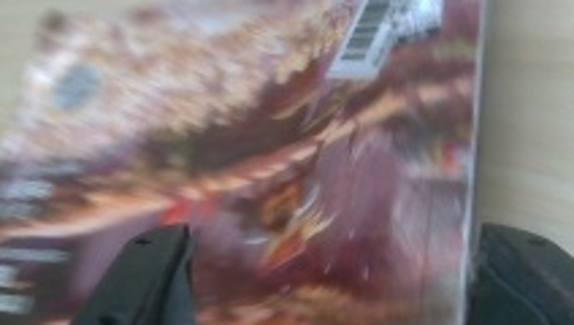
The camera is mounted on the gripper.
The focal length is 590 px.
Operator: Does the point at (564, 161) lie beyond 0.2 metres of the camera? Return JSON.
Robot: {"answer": false}
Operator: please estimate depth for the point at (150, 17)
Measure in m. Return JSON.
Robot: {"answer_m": 0.229}
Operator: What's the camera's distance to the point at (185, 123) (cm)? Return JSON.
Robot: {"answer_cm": 18.6}
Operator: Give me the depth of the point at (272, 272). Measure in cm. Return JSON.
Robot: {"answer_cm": 14.0}
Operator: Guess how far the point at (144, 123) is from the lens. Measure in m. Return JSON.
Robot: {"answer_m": 0.196}
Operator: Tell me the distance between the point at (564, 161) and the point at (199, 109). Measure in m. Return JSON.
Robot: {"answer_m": 0.106}
